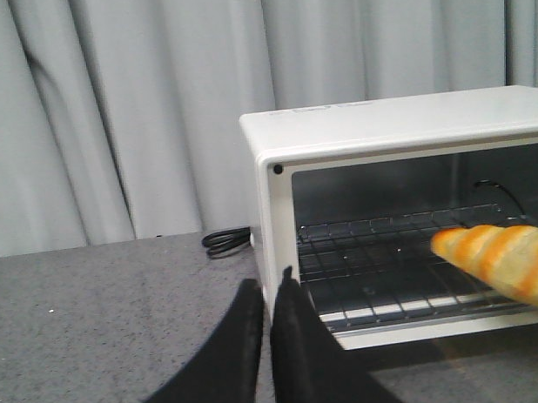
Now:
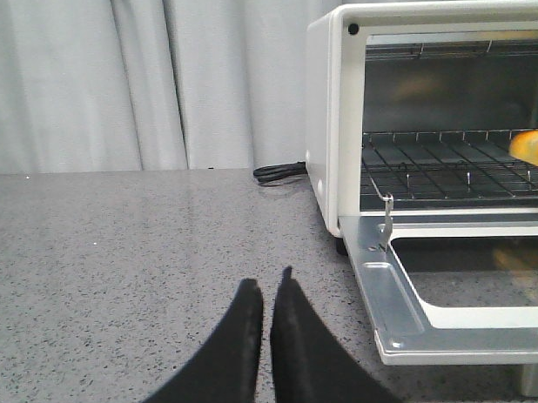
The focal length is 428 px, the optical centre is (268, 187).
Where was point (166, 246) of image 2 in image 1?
[119, 361]
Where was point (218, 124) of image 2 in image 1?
[161, 192]
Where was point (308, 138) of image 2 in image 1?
[251, 218]
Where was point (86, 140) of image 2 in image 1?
[25, 221]
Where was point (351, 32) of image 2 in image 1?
[276, 172]
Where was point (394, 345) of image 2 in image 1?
out of view
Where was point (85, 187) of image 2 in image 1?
[29, 277]
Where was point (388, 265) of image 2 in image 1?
hidden
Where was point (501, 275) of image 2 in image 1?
[432, 365]
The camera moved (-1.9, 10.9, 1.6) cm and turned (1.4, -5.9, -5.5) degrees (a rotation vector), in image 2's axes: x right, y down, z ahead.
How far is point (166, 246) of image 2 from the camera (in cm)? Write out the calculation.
Match in image 1: (119, 361)
Lens distortion: small
Without the rotation = (119, 361) rotated by (-1.4, 5.9, 5.5) degrees = (150, 355)
Parallax in y = 355 - 246 = 109 px
Pixels from centre = 355 - 187 = 168 px
Depth = (focal length * move down - pixels from centre * move ahead) / parallax = (428 * 10.9 - 168 * 1.6) / 109 = (4665.2 - 268.8) / 109 = 4396.4 / 109 = 40.3 cm
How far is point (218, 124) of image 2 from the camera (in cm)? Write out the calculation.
Match in image 1: (161, 192)
Lens distortion: small
Without the rotation = (161, 192) rotated by (-1.4, 5.9, 5.5) degrees = (206, 194)
Parallax in y = 194 - 124 = 70 px
Pixels from centre = 194 - 187 = 7 px
Depth = (focal length * move down - pixels from centre * move ahead) / parallax = (428 * 10.9 - 7 * 1.6) / 70 = (4665.2 - 11.2) / 70 = 4654 / 70 = 66.5 cm
